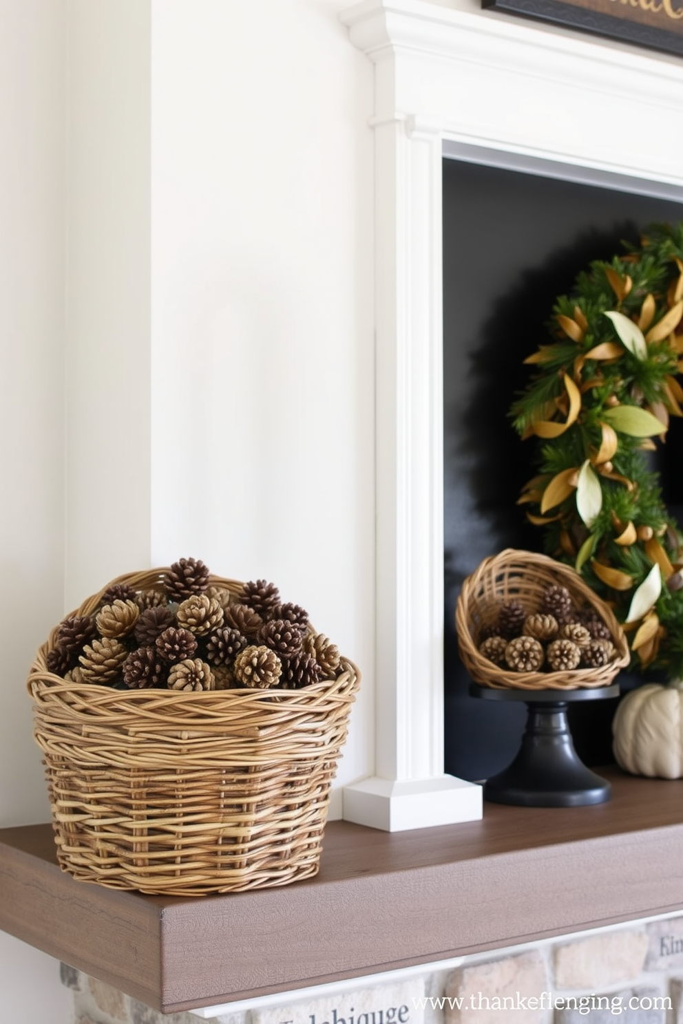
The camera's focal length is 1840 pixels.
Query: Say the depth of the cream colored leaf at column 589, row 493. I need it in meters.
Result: 2.307
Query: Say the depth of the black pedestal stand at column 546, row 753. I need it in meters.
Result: 2.252
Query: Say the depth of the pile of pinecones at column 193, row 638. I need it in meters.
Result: 1.820
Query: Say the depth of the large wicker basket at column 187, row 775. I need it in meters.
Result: 1.775
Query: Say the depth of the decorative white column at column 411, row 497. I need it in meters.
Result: 2.172
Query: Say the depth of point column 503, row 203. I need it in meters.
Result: 2.404
